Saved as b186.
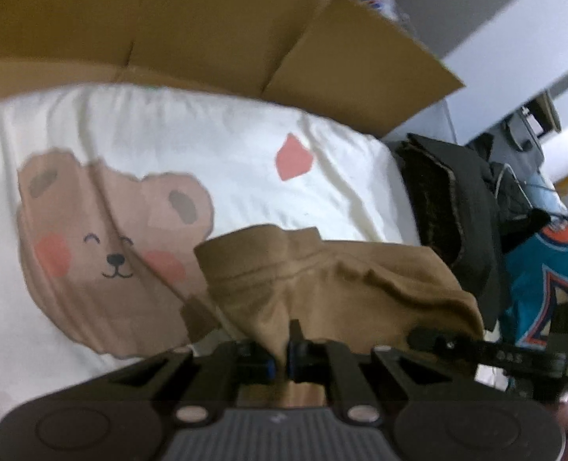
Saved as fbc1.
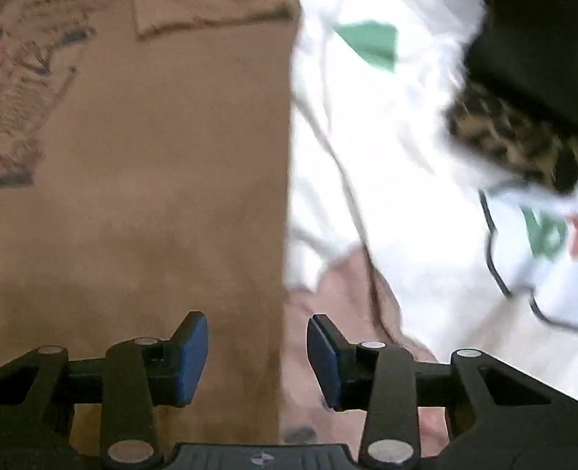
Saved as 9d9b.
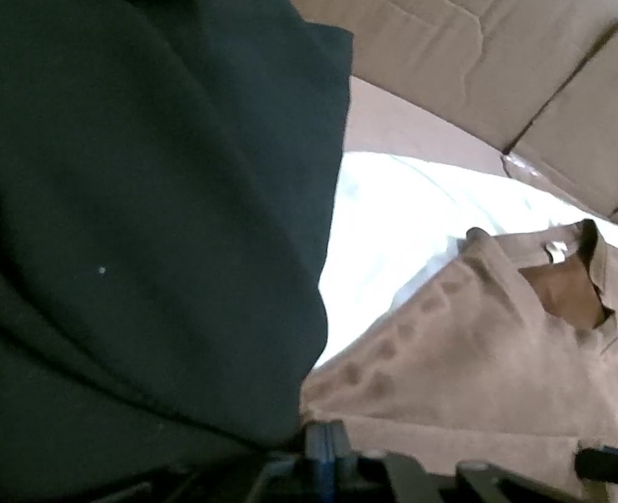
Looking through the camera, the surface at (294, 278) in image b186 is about one hundred fifty-three millimetres away.
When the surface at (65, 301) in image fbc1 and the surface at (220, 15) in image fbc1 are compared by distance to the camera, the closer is the surface at (65, 301) in image fbc1.
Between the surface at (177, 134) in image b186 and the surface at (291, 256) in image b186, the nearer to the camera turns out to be the surface at (291, 256) in image b186.
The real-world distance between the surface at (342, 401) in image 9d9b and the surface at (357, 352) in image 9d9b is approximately thirty millimetres.
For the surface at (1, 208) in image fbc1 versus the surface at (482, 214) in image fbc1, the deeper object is the surface at (1, 208) in image fbc1.
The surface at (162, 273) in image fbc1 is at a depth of two hundred forty-six millimetres.
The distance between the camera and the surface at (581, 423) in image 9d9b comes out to two hundred fifty-one millimetres.
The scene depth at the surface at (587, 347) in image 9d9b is two hundred ninety-four millimetres.
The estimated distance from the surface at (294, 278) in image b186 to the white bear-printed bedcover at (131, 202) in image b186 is one hundred seventy-four millimetres.
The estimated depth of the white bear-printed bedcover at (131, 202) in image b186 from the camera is two hundred thirty-seven millimetres.
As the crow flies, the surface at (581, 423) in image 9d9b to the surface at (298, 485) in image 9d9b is two hundred forty-nine millimetres.
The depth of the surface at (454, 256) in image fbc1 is two hundred twenty-seven millimetres.
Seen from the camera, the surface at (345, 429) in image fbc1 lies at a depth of two hundred eight millimetres.
